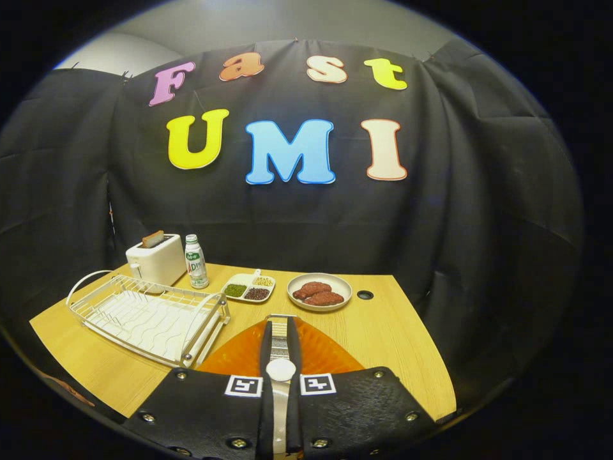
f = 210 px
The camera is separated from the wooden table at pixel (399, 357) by 346 millimeters.
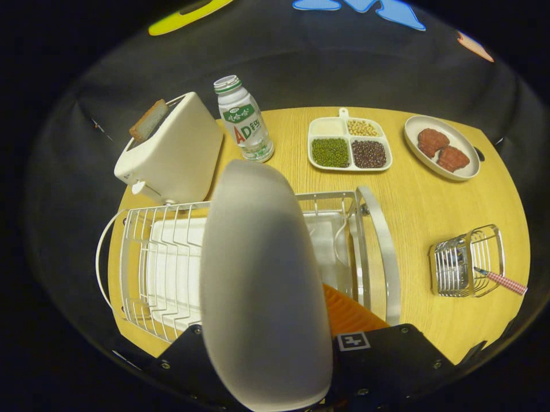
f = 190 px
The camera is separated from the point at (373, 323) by 71 millimeters.
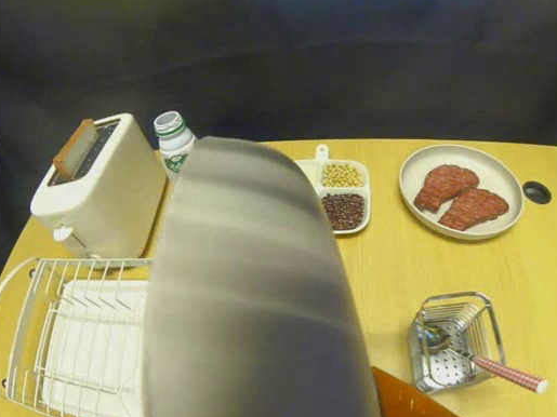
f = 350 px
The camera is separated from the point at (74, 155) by 449 millimeters.
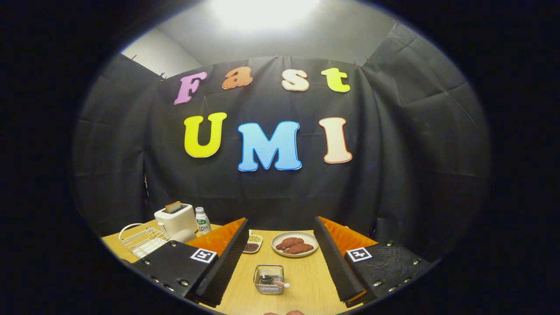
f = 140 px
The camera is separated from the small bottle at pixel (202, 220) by 488 millimeters.
